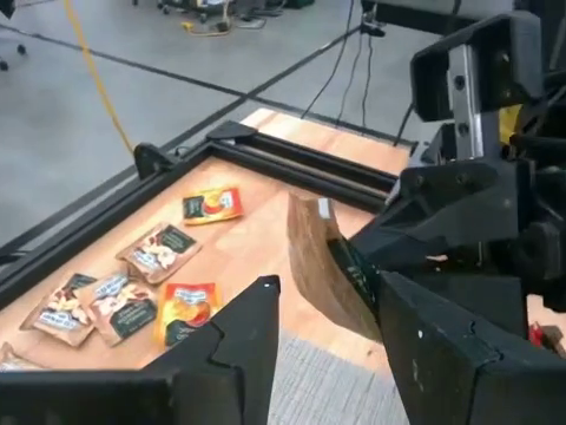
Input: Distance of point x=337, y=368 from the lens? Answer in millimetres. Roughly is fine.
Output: 342mm or so.
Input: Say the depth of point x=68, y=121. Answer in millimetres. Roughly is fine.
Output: Maybe 2487mm.
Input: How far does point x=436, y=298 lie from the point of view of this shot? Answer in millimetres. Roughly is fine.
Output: I'd say 84mm.
